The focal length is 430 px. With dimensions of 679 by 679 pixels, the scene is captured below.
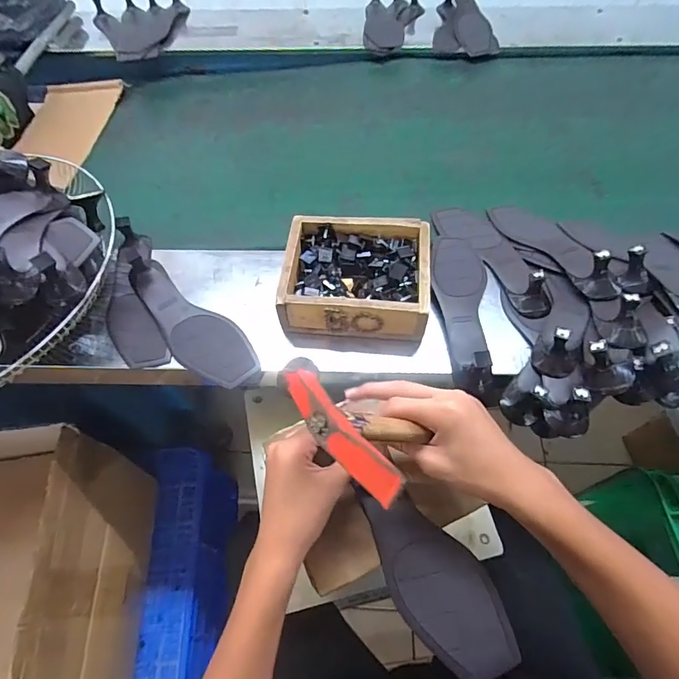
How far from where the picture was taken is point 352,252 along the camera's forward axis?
0.572 meters

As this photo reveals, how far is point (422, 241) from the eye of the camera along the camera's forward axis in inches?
21.56

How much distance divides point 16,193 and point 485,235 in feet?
2.020

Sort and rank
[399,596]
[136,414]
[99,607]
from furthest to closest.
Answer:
[136,414] → [99,607] → [399,596]

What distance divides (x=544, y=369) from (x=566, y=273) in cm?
14.1

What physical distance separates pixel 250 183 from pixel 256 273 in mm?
272

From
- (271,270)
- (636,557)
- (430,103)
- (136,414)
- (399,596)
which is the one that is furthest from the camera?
(136,414)

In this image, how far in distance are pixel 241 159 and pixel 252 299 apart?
386mm

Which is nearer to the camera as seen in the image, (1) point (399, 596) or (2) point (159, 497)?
(1) point (399, 596)

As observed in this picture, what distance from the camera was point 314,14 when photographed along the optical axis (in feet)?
3.394

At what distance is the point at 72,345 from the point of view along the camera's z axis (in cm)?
53.2

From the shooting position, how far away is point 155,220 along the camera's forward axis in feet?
2.358

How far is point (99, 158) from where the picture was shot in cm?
80.2

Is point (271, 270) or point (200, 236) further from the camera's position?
point (200, 236)

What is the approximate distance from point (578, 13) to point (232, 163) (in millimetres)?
889

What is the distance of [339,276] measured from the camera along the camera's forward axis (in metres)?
0.568

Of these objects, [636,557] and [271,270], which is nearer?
[636,557]

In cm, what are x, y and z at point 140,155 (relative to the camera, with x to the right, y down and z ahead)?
(-38.0, -35.2, 82.2)

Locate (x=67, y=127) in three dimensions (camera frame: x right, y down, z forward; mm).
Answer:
(-545, -425, 863)

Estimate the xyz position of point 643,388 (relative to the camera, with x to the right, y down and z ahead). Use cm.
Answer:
(32.7, 5.3, 46.3)

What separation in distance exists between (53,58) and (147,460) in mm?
989

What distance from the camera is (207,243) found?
72.0cm

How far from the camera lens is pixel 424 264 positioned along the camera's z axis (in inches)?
20.63
